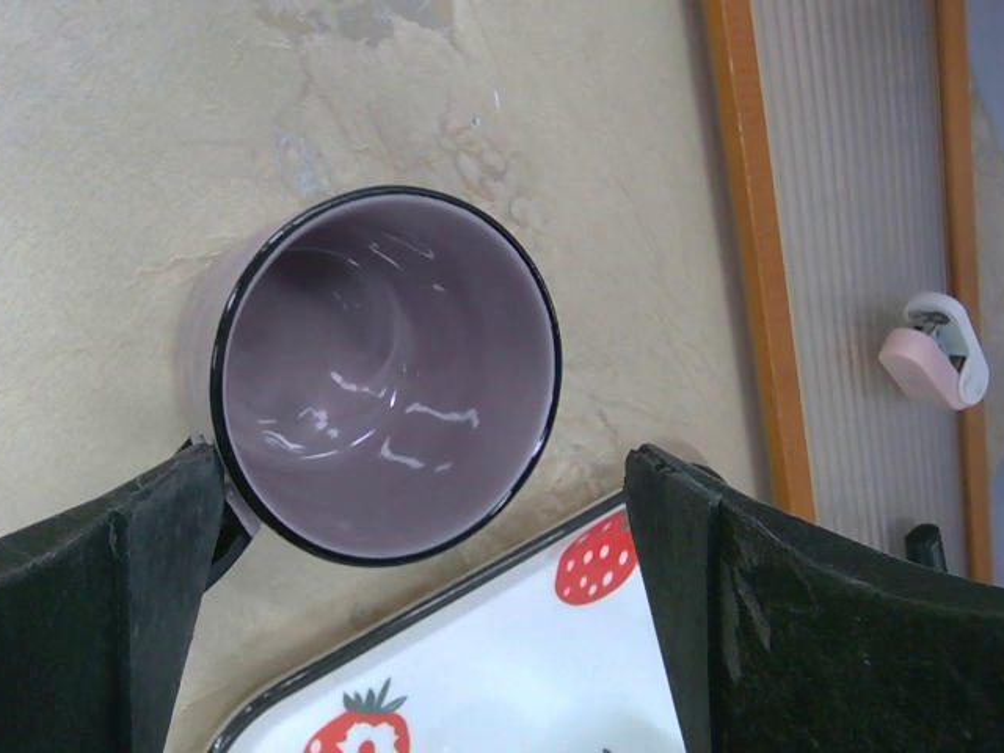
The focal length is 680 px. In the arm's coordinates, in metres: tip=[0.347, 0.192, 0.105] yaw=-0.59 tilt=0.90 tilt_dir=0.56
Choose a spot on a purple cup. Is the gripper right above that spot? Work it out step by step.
Purple cup: pixel (371, 344)
Where the gripper would land: (313, 413)
Offset right in the picture: about 0.019 m
Offset up in the picture: about 0.022 m
Picture right, in the arm's axes = (cos(yaw), sin(yaw)) = (cos(-0.59), sin(-0.59)) = (0.831, -0.556)
Picture up, in the arm's axes = (-sin(yaw), cos(yaw)) = (0.556, 0.831)
Move = offset right * picture right + offset up * picture up = 0.019 * (0.831, -0.556) + 0.022 * (0.556, 0.831) = (0.028, 0.008) m
Goal = tip + move = (0.347, 0.192) + (0.028, 0.008) = (0.375, 0.200) m
Distance to move = sqrt(0.028^2 + 0.008^2) = 0.029 m
Lined up (within 0.02 m)? 0.029 >= 0.02, so no
